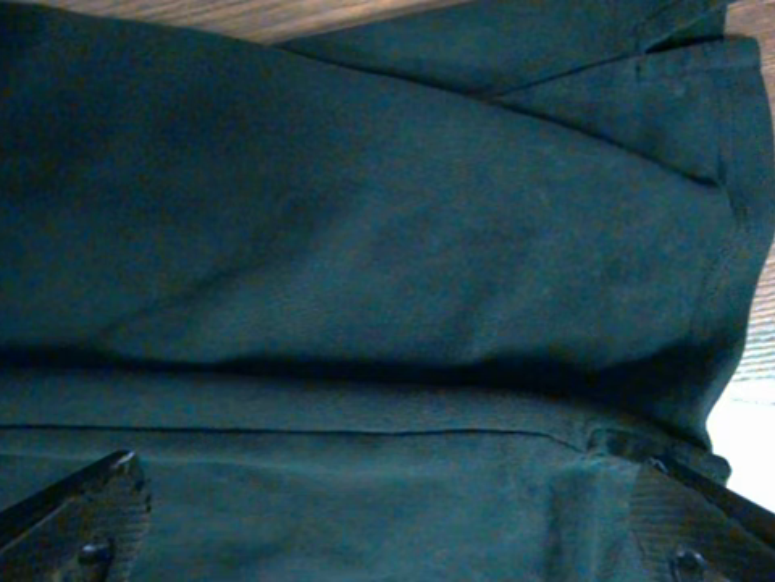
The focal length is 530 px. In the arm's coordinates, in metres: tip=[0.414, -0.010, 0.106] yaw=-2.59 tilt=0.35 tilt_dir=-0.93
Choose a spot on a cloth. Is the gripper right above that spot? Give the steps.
Cloth: at (431, 207)
Going straight down, the gripper lands at: (399, 356)
Offset right in the image ≈ 0.012 m
Offset up in the image ≈ 0.058 m
Image right, in the arm's axes = (cos(yaw), sin(yaw)) = (cos(-2.59), sin(-2.59)) = (-0.852, -0.524)
Image up, in the arm's axes = (-sin(yaw), cos(yaw)) = (0.524, -0.852)
Move = offset right × image right + offset up × image up = 0.012 × (-0.852, -0.524) + 0.058 × (0.524, -0.852) = (0.020, -0.056) m
Goal = tip + move = (0.414, -0.010) + (0.020, -0.056) = (0.434, -0.066) m
Length of the move = √(0.020² + (-0.056)²) = 0.059 m
Lined up (within 0.02 m)? 0.059 ≥ 0.02, so no
